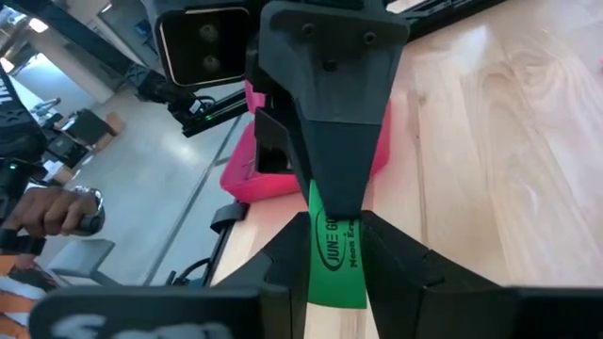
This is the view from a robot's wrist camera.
Input: The spot at (391, 50) — depth?
Output: about 125 mm
Input: Guess how far the spot at (547, 185) is from the lens.
Output: about 212 mm
Input: How far from the camera would you say the spot at (280, 175) is?
Output: about 339 mm
Input: what is distance of the spot at (279, 88) to the camera
Output: about 166 mm
Input: Could you estimate how far the spot at (337, 203) is from the camera?
Output: about 106 mm
Input: Give me the range from the camera to the spot at (142, 208).
Output: about 2734 mm
